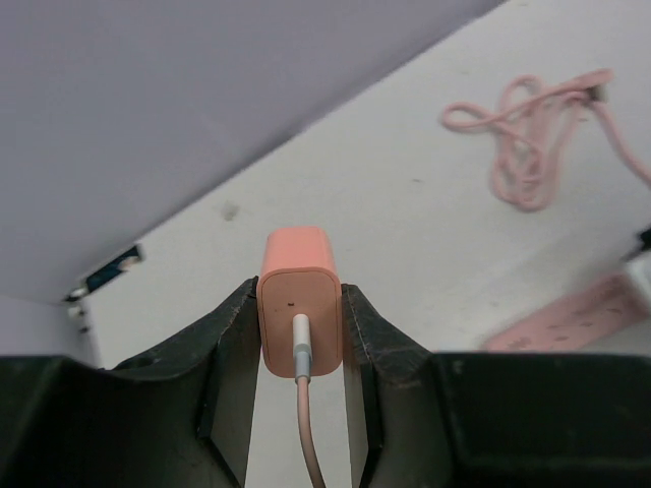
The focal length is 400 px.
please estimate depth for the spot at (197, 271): 57.4 cm
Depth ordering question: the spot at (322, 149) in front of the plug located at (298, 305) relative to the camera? no
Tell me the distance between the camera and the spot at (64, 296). 63.9 cm
